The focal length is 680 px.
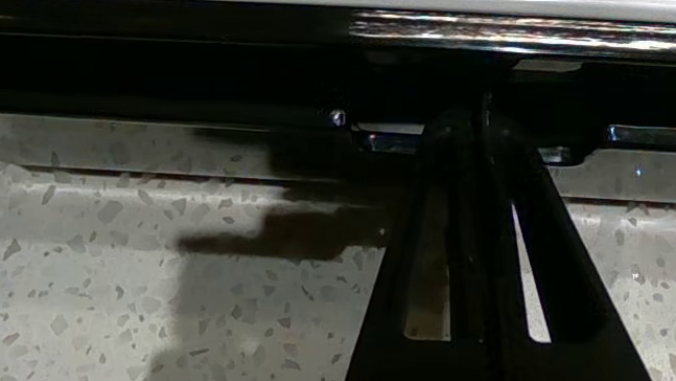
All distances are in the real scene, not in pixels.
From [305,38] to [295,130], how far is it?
19 mm

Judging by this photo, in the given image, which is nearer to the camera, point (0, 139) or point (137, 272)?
point (0, 139)

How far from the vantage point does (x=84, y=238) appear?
181mm

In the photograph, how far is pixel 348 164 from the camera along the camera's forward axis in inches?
5.67

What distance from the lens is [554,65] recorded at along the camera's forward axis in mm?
107

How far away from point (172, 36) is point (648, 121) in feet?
0.28

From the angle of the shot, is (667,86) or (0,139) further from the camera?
(0,139)

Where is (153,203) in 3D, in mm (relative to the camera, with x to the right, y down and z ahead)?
(-47, 3, 181)

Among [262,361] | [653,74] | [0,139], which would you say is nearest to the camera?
[653,74]

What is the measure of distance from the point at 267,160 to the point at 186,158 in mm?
18

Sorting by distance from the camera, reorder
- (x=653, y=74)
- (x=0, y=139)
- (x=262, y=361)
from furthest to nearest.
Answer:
(x=262, y=361), (x=0, y=139), (x=653, y=74)

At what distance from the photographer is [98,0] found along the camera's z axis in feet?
0.38

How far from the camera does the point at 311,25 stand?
11.1 cm

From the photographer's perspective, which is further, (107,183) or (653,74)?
(107,183)

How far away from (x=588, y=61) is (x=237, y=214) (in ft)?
0.33

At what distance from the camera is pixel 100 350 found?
174 millimetres

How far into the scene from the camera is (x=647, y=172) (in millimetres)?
129

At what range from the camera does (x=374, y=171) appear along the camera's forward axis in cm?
14.7

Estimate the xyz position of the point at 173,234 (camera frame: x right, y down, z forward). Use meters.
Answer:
(-0.041, 0.011, 0.179)

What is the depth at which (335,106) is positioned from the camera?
0.12 metres

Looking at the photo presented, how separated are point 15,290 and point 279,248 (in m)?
0.07

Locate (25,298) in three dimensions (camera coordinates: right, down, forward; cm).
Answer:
(-7.7, 2.7, 17.9)

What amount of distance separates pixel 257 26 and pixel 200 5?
10mm
